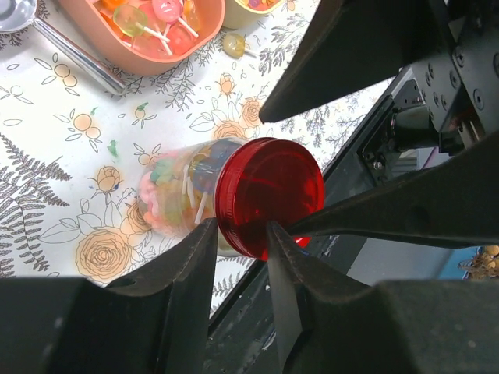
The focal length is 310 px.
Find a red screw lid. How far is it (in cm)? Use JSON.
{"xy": [270, 181], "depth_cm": 15.1}
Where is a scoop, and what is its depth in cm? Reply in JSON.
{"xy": [18, 13], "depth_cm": 17.7}
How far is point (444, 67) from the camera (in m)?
0.111
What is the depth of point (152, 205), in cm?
21.9
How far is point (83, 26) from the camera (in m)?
0.203
